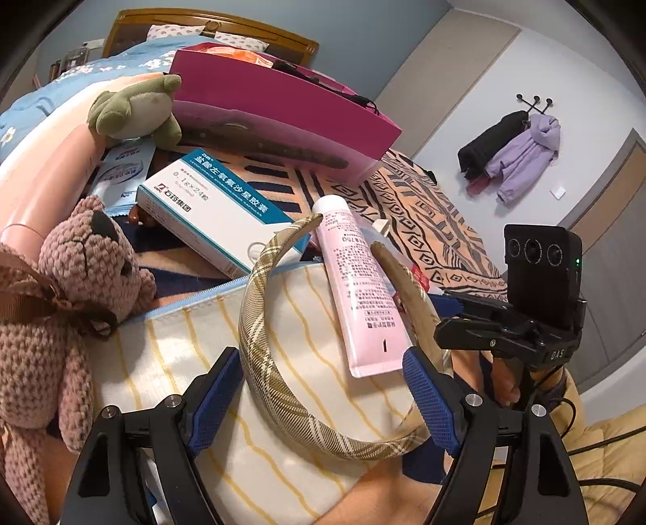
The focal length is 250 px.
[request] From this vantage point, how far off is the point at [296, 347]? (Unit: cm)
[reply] The camera is 13.7 cm from the point at [296, 347].
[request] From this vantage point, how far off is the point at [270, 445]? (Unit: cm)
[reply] The camera is 9.9 cm from the point at [270, 445].
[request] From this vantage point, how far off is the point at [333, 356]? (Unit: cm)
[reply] The camera is 14.6 cm from the point at [333, 356].
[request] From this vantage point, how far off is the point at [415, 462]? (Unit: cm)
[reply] The camera is 13.5 cm from the point at [415, 462].
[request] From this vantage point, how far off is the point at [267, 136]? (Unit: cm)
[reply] The camera is 22.2 cm from the point at [267, 136].
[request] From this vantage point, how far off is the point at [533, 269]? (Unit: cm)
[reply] The camera is 16.1 cm from the point at [533, 269].
